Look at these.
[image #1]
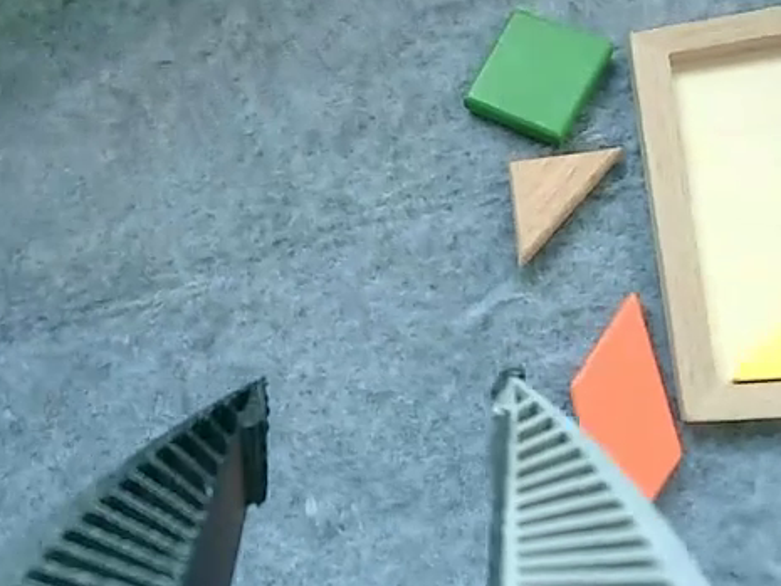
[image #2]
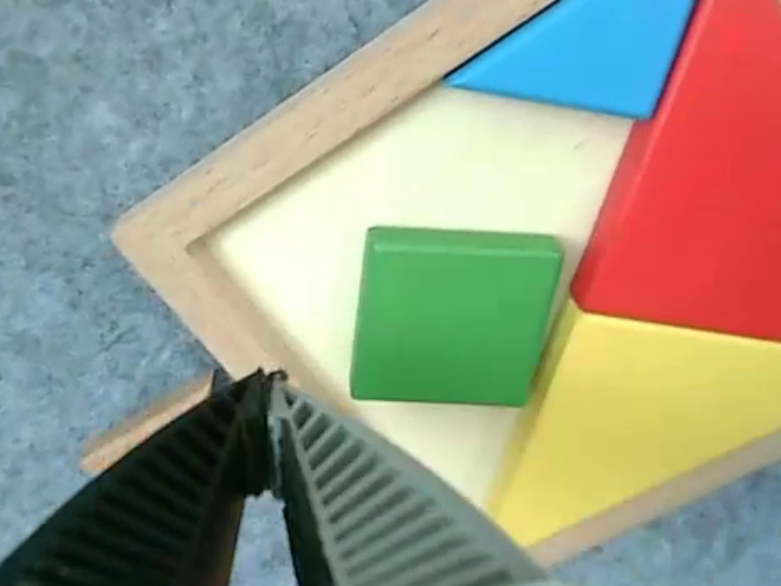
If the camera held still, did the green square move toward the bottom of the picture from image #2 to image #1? no
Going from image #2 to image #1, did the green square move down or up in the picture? up
